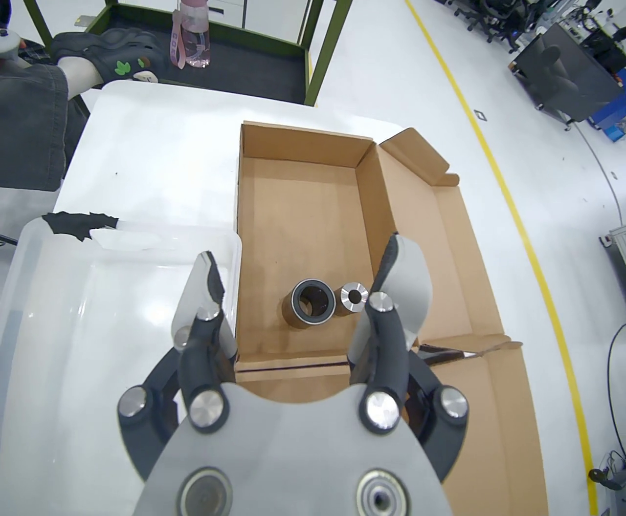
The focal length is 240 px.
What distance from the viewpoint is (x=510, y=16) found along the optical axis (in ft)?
8.30

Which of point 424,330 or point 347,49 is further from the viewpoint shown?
point 347,49

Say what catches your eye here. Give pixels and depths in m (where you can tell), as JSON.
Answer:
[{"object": "dark ring-topped sleeve", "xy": [309, 303]}, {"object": "smaller silver cylinder", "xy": [354, 299], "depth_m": 0.300}]

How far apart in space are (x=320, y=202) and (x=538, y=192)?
7.587ft

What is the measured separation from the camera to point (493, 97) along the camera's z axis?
6.922 feet

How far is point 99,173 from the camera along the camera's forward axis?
12.78 inches

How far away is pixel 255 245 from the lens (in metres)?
0.34

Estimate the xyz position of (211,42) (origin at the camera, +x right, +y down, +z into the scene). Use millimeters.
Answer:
(-313, -694, 738)

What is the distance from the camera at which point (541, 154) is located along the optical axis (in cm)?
199.7

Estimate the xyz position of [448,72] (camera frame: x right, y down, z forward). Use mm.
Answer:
(1314, -1638, 2015)

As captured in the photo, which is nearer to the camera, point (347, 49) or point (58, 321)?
point (58, 321)

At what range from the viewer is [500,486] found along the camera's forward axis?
0.29 m

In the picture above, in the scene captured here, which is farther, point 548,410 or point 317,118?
point 548,410

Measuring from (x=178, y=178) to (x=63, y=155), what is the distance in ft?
0.91

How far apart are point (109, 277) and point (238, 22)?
73.59 inches

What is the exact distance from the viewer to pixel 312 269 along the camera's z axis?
0.35 meters

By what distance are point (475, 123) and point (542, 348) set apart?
1698 millimetres

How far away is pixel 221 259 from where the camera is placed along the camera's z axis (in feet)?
0.97
